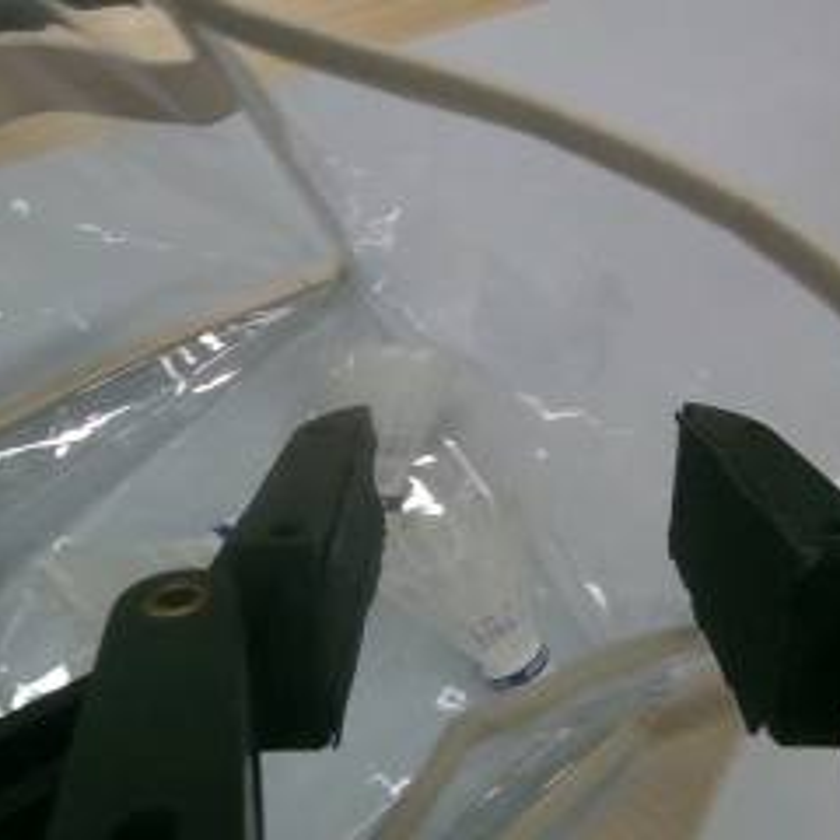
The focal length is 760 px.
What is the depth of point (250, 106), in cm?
21.9
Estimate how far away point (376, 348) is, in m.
0.349
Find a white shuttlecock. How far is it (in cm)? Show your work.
Location: (393, 376)
Edges: (323, 383), (425, 429)
Span in the image = sqrt((425 - 323)**2 + (429 - 383)**2) = 112 px
Physical span ~ 5.0 cm
Distance = focal length * physical span / span in the image = 760 * 5.0 / 112 = 33.9 cm
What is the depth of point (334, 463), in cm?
8.9
